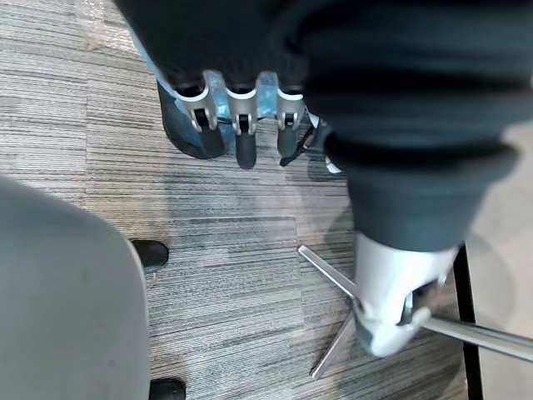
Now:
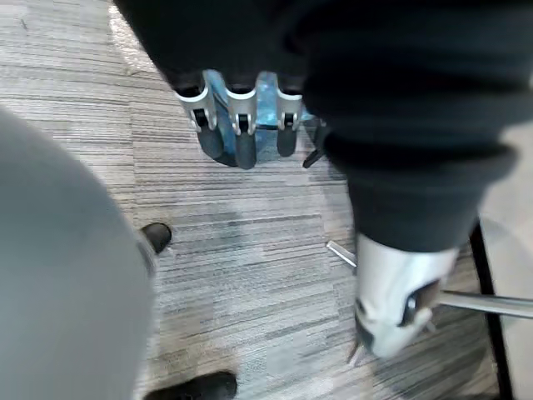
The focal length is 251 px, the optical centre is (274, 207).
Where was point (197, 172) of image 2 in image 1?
[159, 162]
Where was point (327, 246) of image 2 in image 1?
[299, 251]
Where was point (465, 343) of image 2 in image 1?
[438, 359]
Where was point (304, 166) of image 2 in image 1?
[281, 164]
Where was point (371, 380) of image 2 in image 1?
[334, 393]
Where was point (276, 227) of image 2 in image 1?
[244, 228]
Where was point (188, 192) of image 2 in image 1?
[147, 184]
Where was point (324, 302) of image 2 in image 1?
[289, 310]
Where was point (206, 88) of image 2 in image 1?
on the gripper
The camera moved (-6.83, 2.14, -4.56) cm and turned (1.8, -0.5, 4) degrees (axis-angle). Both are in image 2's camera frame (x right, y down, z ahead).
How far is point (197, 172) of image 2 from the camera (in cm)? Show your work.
Same point in image 1: (159, 162)
Lens distortion: small
Corrected for the turn = (159, 162) rotated by (-1.8, 0.5, -4) degrees = (160, 178)
Parallax in x = 160 - 197 = -37 px
Pixels from centre = 160 - 274 = -114 px
Depth = (focal length * move right - pixels from centre * move ahead) / parallax = (251 * (-6.83) - (-114) * (-4.56)) / (-37) = (-1714.33 - 519.84) / (-37) = -2234.17 / (-37) = 60.4 cm
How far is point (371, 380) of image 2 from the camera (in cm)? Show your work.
Same point in image 1: (334, 393)
Lens distortion: small
Corrected for the turn = (334, 393) rotated by (-1.8, 0.5, -4) degrees = (351, 401)
Parallax in y = 401 - 380 = 21 px
Pixels from centre = 401 - 207 = 194 px
Depth = (focal length * move down - pixels from centre * move ahead) / parallax = (251 * 2.14 - 194 * (-4.56)) / 21 = (537.14 - (-884.64)) / 21 = 1421.78 / 21 = 67.7 cm
